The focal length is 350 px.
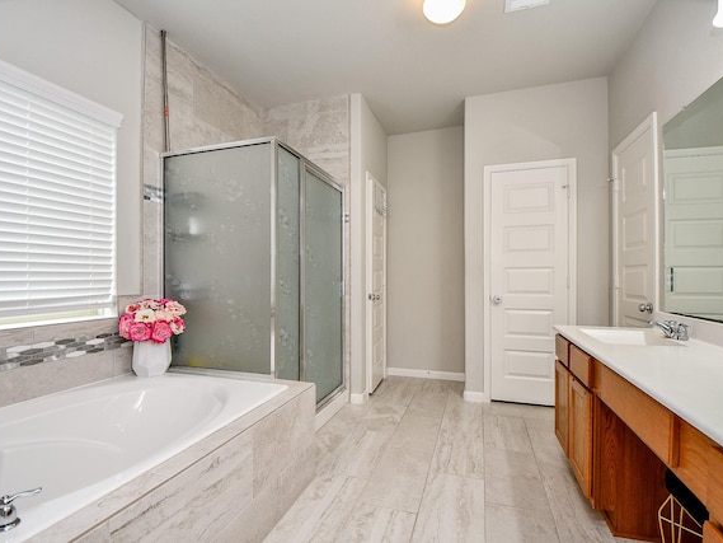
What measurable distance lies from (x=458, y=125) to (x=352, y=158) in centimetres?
142

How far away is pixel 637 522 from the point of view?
1.45m

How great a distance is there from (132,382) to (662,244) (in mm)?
2916

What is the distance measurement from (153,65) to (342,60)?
127cm

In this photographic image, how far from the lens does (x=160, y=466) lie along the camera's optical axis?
103 centimetres

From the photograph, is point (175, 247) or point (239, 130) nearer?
point (175, 247)

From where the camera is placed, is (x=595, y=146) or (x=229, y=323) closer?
(x=229, y=323)

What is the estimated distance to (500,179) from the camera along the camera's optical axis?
3042mm

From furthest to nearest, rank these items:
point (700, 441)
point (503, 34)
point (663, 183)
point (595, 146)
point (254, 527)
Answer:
point (595, 146)
point (503, 34)
point (663, 183)
point (254, 527)
point (700, 441)

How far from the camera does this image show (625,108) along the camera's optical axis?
2482 millimetres

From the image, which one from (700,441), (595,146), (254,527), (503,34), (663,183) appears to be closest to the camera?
(700,441)

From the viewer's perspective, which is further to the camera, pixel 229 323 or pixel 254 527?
pixel 229 323

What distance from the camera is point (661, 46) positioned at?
2.00 m

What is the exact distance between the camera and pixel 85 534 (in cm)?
76

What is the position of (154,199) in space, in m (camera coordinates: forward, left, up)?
(2.11, 1.28, 0.45)

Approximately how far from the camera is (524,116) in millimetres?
2998

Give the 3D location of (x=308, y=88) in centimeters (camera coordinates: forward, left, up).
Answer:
(295, 46, 157)

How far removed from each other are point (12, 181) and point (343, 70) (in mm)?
2191

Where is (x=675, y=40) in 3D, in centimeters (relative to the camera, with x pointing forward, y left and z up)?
(186, -164, 121)

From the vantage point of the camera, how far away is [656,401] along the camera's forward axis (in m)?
1.00

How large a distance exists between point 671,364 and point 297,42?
2671 millimetres

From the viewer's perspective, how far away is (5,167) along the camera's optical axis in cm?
142

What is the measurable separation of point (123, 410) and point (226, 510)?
31.5 inches
